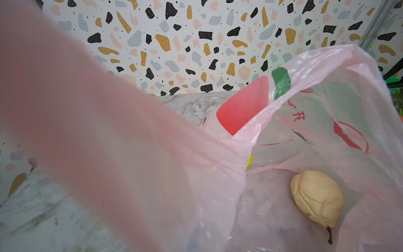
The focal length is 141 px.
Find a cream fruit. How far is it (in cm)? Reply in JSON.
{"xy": [317, 198], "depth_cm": 22.6}
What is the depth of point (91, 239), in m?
0.24
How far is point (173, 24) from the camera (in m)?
0.49
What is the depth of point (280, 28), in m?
0.54
